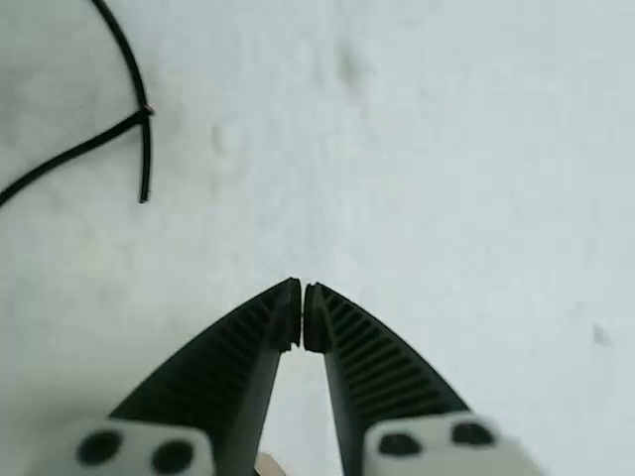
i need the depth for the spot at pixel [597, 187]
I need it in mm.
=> ~230 mm.
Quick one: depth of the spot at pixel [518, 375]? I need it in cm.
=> ~25.6 cm.
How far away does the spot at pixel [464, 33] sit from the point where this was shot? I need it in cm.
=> ~20.7 cm.
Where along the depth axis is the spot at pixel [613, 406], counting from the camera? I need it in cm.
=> ~26.2 cm.
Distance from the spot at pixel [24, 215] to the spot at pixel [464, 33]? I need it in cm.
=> ~22.7 cm.
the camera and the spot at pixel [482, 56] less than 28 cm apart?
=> Yes.
